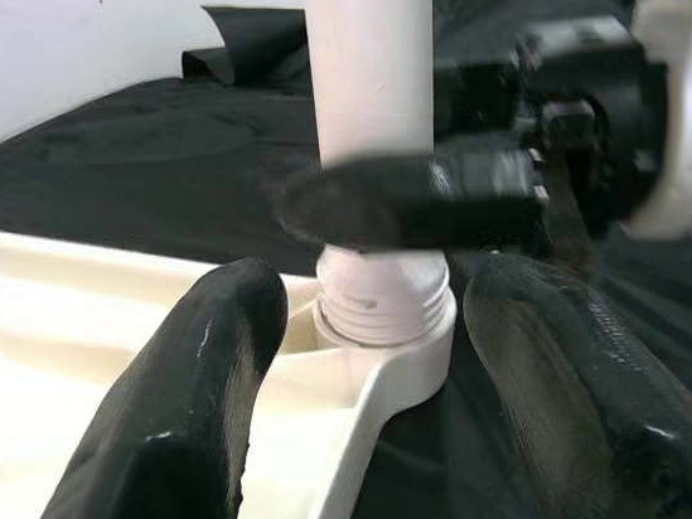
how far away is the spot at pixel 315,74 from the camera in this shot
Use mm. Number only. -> 143
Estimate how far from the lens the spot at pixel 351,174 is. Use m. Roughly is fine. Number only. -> 0.12
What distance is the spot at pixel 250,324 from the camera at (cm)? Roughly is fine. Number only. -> 8
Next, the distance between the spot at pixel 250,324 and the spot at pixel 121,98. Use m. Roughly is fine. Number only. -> 0.56
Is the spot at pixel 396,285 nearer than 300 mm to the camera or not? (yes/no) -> Yes.
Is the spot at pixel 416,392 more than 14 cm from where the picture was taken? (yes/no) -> Yes.
